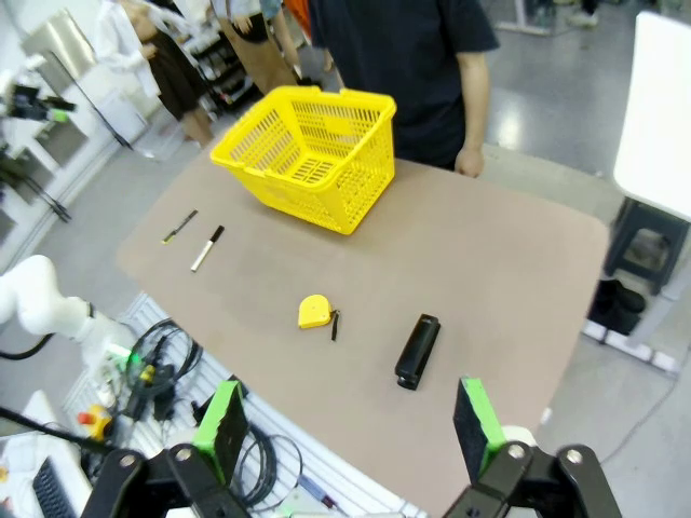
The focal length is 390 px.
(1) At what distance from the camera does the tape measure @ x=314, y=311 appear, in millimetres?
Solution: 705 millimetres
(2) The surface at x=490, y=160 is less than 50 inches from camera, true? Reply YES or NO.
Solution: NO
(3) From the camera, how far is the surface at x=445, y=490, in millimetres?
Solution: 492 millimetres
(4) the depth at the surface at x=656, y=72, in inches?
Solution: 32.0 inches
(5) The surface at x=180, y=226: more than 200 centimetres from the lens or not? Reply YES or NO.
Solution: NO
